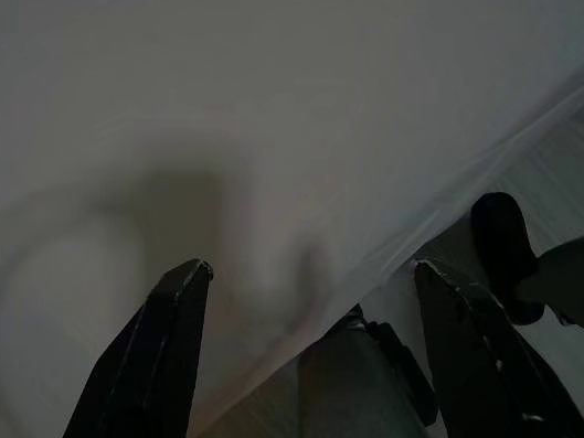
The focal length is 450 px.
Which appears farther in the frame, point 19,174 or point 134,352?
point 19,174

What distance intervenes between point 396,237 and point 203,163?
10.0 centimetres

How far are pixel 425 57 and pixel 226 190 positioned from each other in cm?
11.4

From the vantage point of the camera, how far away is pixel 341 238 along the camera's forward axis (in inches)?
8.48

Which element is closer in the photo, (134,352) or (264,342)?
(134,352)

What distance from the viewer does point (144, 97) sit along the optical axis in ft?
0.693

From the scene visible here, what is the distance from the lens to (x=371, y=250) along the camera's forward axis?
22.0 centimetres

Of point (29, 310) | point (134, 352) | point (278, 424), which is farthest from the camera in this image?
point (278, 424)

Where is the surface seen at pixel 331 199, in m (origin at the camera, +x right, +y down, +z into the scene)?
(0.019, -0.009, 0.214)

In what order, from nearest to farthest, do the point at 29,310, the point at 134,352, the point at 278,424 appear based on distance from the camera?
the point at 134,352 < the point at 29,310 < the point at 278,424

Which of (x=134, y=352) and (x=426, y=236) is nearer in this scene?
(x=134, y=352)

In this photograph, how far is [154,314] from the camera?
8.1cm

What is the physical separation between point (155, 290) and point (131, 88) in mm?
153

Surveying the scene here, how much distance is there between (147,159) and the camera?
21.0cm

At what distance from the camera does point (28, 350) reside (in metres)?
0.208

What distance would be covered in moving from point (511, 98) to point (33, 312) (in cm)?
25.4

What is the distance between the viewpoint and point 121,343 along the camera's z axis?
0.249 feet

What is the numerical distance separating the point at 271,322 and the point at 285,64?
0.123 m

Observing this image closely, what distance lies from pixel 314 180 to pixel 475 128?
0.276ft

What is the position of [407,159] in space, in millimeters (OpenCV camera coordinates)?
(55, -28, 219)

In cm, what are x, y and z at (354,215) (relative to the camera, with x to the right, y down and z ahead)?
(3.0, -0.1, 21.6)

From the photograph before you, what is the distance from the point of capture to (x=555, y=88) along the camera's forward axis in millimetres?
236

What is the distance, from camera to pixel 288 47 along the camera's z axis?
216mm
